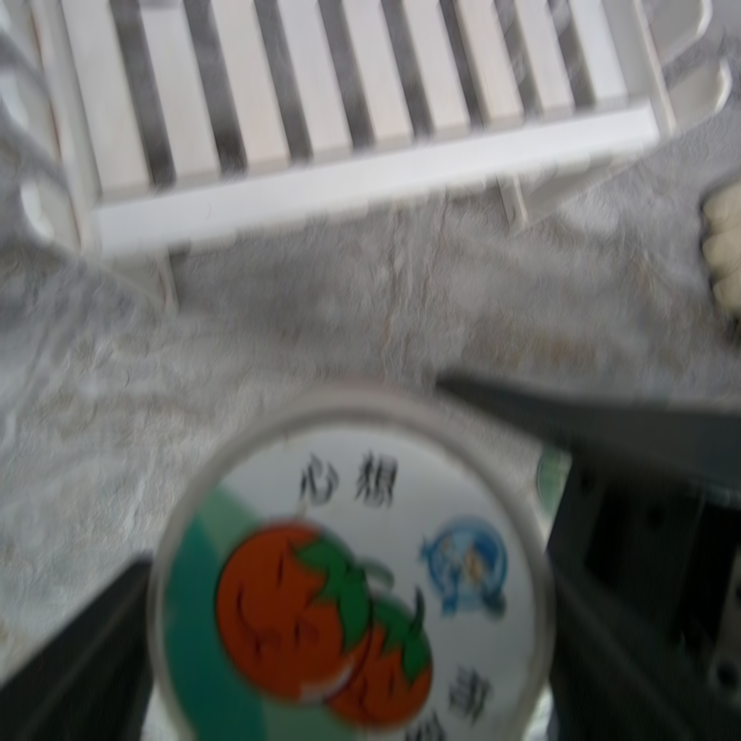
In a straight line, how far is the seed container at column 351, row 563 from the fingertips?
0.018 metres.
